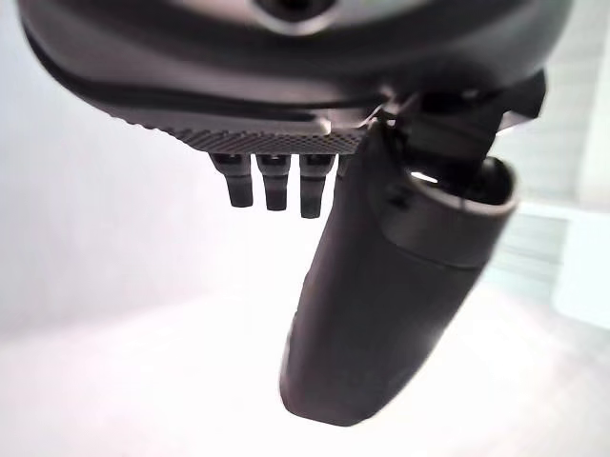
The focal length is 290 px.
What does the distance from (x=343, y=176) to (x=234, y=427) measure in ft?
2.41

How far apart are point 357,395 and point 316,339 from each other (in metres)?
0.02

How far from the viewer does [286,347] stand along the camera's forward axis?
9.1cm

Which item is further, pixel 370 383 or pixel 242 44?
pixel 370 383

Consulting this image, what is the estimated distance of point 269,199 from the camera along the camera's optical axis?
14.3 centimetres

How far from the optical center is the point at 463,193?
0.204ft

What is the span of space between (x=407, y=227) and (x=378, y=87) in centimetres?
2.8

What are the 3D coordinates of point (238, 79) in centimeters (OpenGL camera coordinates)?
(-1.1, 2.6, -4.7)

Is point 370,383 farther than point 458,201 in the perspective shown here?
Yes

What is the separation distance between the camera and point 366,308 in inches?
2.76

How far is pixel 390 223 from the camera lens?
2.46 inches

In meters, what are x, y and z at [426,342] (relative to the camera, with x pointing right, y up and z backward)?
(0.032, -0.027, -0.074)

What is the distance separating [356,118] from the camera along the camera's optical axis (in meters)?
0.06

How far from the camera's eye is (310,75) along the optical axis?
4.7 cm

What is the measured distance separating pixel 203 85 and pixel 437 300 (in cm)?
6.6

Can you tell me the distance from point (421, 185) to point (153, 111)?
52 millimetres

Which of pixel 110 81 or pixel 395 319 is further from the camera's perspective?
pixel 395 319

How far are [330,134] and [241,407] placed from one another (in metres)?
0.77

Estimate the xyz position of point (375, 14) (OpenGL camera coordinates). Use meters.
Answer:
(0.010, 0.031, -0.039)

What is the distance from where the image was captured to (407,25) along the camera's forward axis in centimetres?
4.0

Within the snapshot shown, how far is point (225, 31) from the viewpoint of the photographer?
4.0cm
